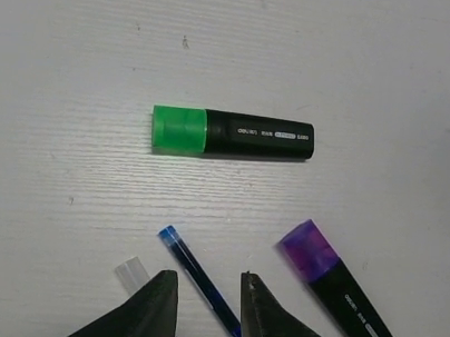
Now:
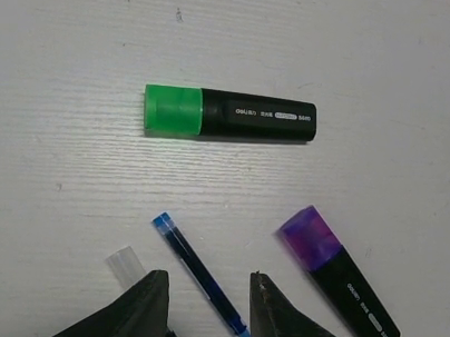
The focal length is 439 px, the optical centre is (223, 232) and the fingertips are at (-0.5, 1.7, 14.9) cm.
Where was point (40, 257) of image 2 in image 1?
[52, 267]
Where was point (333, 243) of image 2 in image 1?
[331, 255]
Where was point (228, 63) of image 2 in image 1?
[231, 87]
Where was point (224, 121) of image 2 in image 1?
[227, 140]
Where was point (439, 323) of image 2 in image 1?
[435, 333]
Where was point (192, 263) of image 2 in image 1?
[196, 273]
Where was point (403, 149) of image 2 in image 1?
[397, 167]
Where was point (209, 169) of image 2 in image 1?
[213, 185]
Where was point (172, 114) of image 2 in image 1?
[178, 133]
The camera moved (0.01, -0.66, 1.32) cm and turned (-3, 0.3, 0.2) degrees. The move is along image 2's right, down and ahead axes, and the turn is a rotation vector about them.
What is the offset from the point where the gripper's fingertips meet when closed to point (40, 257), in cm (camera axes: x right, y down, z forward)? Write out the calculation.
Match in image 1: (52, 267)
Lens distortion: small
Corrected for the turn = (52, 267) rotated by (3, -0.3, -0.2) degrees = (50, 245)
Shift in y = 245 - 257 = -12 px
Pixels from centre = 245 - 232 = 13 px
Depth = (focal length * move down - pixels from centre * move ahead) / shift = (439 * (-0.66) - 13 * 1.32) / (-12) = (-289.74 - 17.16) / (-12) = -306.9 / (-12) = 25.6 cm
Right of the camera = (x - centre x) * depth / focal length = (40 - 223) * 25.6 / 439 = -10.7 cm
Down from the camera = (y - centre y) * depth / focal length = (257 - 232) * 25.6 / 439 = 1.5 cm
From the fingertips = (right, down, depth) - fingertips = (-10.7, 1.5, 25.6) - (-0.5, 1.7, 14.9) = (-10.2, -0.2, 10.7) cm
Between the fingers? no
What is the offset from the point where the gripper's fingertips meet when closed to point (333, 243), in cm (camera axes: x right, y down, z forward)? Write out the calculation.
Match in image 1: (331, 255)
Lens distortion: small
Corrected for the turn = (331, 255) rotated by (3, -0.3, -0.2) degrees = (328, 232)
Shift in y = 232 - 243 = -11 px
Pixels from centre = 232 - 232 = 0 px
Depth = (focal length * move down - pixels from centre * move ahead) / shift = (439 * (-0.66) - 0 * 1.32) / (-11) = (-289.74 - 0) / (-11) = -289.74 / (-11) = 26.3 cm
Right of the camera = (x - centre x) * depth / focal length = (333 - 223) * 26.3 / 439 = 6.6 cm
Down from the camera = (y - centre y) * depth / focal length = (243 - 232) * 26.3 / 439 = 0.7 cm
From the fingertips = (right, down, depth) - fingertips = (6.6, 0.7, 26.3) - (-0.5, 1.7, 14.9) = (7.1, -1.0, 11.4) cm
Between the fingers? no
